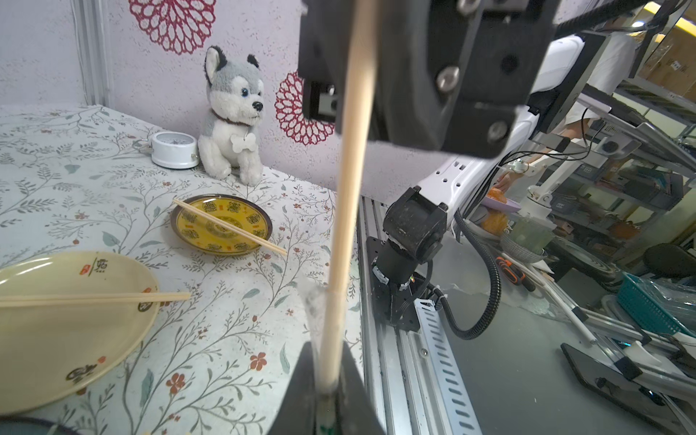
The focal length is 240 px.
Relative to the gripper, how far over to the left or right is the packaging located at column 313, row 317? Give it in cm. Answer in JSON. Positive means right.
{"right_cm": -0.6}
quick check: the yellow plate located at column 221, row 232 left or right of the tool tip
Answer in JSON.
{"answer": "left"}
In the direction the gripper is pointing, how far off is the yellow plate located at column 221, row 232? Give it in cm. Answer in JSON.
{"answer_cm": 28.2}
